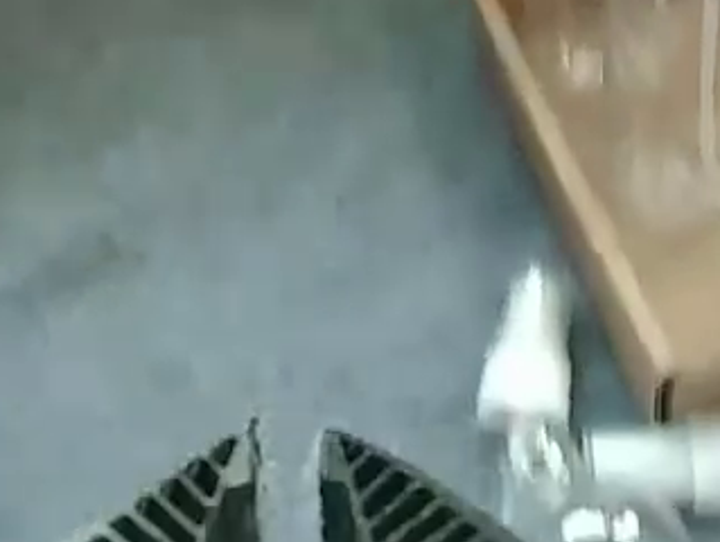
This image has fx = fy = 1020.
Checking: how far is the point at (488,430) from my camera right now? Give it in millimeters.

268 millimeters

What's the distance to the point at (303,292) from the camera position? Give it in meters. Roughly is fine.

0.30 meters

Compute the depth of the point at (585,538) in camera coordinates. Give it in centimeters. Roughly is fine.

25 centimeters

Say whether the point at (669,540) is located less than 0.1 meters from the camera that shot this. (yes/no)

no

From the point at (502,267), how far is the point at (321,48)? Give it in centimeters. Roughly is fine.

11 centimeters

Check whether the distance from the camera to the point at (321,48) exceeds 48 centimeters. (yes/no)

no

